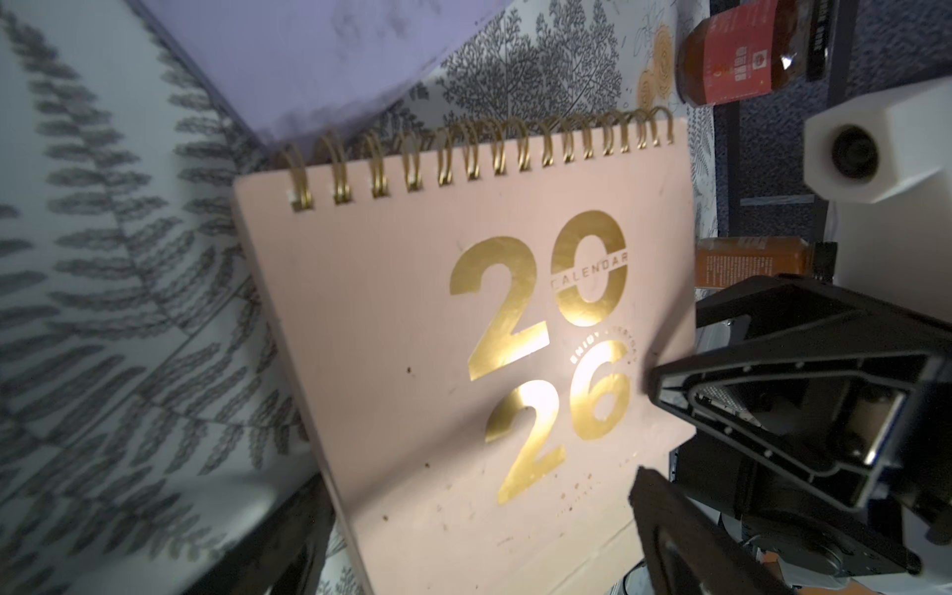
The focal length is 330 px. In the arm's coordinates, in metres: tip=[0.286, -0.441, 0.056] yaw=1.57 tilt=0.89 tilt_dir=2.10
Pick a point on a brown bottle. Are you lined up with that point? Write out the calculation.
Brown bottle: at (758, 44)
Where the gripper would land, going straight down: (461, 473)
Gap right in the image ≈ 0.240 m
Gap up in the image ≈ 0.202 m
Image right, in the arm's axes = (cos(yaw), sin(yaw)) = (cos(1.57), sin(1.57)) = (0.001, 1.000)
Image up, in the arm's axes = (-sin(yaw), cos(yaw)) = (-1.000, 0.001)
Move = gap right × image right + gap up × image up = 0.240 × (0.001, 1.000) + 0.202 × (-1.000, 0.001) = (-0.202, 0.240) m
New position = tip + move = (0.286, -0.441) + (-0.202, 0.240) = (0.084, -0.201) m
Length of the move = √((-0.202)² + 0.240²) = 0.314 m
Lined up (within 0.02 m)? 0.314 ≥ 0.02, so no
